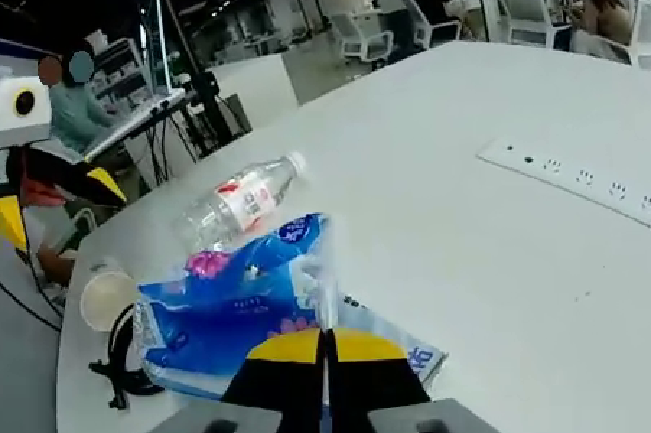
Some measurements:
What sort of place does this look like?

An office or workspace

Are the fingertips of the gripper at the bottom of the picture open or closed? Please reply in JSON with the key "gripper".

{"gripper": "closed"}

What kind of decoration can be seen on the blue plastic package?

The blue package has pink flower designs on it.

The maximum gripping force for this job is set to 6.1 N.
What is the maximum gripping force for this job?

The maximum gripping force is 6.1 N.

How wide is the bottle at pixel 240,202, for grasping purposes, in centimetres?

5.6 cm

